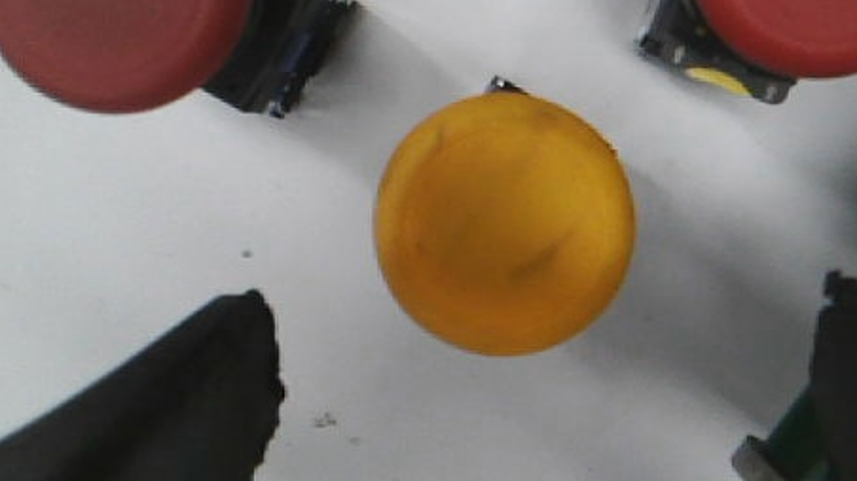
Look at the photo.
How wide must the gripper open to fit around the yellow button at (507, 211)?
a) 7.7 cm
b) 0.9 cm
c) 1.8 cm
d) 3.7 cm
-> d
